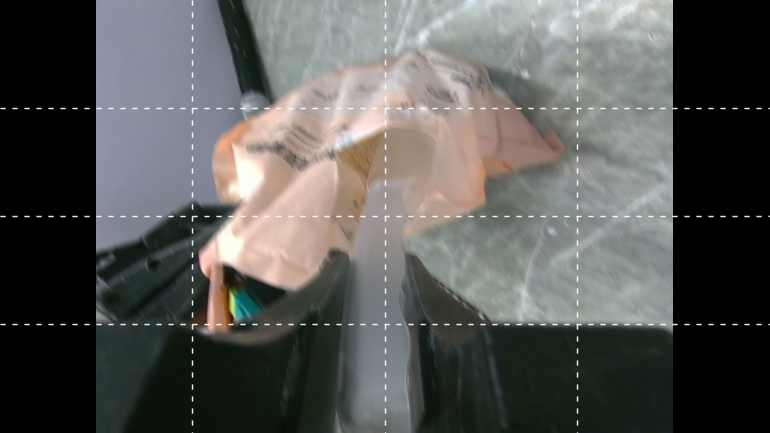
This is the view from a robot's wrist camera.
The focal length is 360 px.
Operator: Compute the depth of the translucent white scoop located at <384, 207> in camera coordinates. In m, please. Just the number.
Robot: 0.162
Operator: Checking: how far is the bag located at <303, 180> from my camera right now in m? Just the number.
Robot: 0.224
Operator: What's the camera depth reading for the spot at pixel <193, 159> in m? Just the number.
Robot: 0.694
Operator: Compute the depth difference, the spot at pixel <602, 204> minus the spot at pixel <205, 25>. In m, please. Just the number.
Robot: -0.310
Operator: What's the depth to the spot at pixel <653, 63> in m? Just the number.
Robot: 0.245
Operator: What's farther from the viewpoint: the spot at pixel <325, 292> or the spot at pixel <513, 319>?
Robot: spot at pixel <513, 319>
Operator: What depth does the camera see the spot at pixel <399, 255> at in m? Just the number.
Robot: 0.142
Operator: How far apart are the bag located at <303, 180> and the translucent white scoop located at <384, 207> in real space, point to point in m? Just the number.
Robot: 0.084
